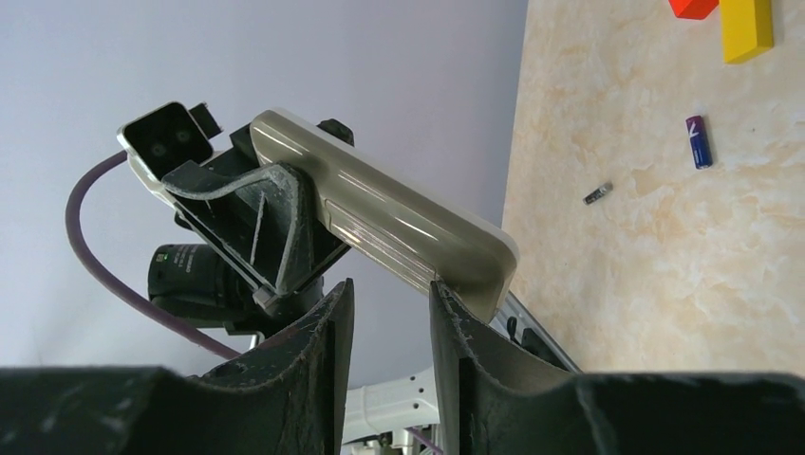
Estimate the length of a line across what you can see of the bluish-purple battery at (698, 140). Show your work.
Real span ~ 4.3 cm
Opposite edges: (693, 116), (704, 167)
Span in pixels = sqrt((704 - 693)**2 + (167 - 116)**2) = 52 px
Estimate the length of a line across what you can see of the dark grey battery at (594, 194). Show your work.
Real span ~ 3.7 cm
Opposite edges: (584, 201), (612, 184)
Span in pixels = sqrt((612 - 584)**2 + (201 - 184)**2) = 33 px
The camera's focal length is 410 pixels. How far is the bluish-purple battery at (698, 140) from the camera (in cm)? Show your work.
Distance from the camera = focal length * real span / span in pixels = 410 * 4.3 / 52 = 33.9 cm
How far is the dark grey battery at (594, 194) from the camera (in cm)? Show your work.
Distance from the camera = focal length * real span / span in pixels = 410 * 3.7 / 33 = 46.0 cm
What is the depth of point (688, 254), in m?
0.346
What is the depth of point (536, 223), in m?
0.611
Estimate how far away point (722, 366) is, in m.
0.315
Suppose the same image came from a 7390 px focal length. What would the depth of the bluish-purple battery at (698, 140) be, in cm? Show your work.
Distance from the camera = focal length * real span / span in pixels = 7390 * 4.3 / 52 = 611.1 cm
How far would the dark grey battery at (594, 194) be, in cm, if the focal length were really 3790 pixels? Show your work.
Distance from the camera = focal length * real span / span in pixels = 3790 * 3.7 / 33 = 424.9 cm
